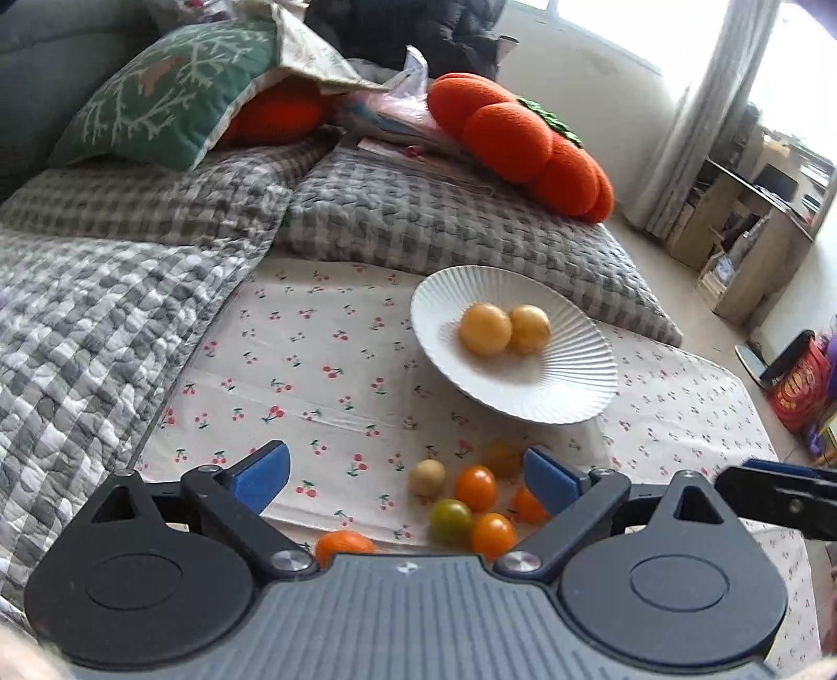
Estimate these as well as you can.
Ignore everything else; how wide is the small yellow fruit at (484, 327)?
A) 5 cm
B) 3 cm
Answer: A
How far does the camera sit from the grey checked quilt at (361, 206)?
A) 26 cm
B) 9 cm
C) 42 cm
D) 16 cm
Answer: C
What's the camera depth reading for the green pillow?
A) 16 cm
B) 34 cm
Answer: B
